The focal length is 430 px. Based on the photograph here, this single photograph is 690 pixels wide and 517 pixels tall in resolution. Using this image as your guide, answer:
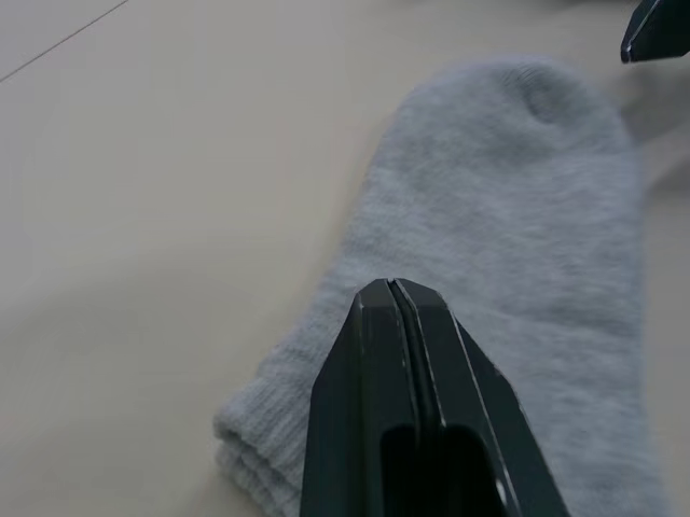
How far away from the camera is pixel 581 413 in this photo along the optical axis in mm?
87

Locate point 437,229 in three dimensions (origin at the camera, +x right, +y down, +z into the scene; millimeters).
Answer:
(25, -8, 113)

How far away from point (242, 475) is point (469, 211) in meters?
0.086

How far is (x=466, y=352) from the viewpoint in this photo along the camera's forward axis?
0.219ft

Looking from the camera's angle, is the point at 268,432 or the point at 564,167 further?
the point at 564,167

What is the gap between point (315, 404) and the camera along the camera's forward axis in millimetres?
63

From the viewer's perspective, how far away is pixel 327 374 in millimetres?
67

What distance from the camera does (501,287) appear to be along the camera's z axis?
10.5 centimetres

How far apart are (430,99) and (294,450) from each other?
0.108m

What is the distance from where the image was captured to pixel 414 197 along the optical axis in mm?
117

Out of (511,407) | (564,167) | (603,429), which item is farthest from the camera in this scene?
(564,167)

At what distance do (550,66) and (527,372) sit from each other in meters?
0.108

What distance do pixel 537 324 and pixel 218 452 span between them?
74 mm

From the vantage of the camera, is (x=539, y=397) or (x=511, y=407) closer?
(x=511, y=407)

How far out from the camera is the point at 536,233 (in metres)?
0.115

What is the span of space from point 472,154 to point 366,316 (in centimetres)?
7.8

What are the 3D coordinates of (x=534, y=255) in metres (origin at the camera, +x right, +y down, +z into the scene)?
(0.050, -0.001, 0.111)

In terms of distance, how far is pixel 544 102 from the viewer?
0.460 feet

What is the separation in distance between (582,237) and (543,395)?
4.7cm

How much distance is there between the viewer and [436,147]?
0.126 metres

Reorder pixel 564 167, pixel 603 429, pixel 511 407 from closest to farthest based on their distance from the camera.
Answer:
pixel 511 407 → pixel 603 429 → pixel 564 167

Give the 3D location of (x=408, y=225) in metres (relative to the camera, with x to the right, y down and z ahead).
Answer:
(0.017, -0.009, 0.112)

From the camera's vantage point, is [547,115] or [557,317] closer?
[557,317]
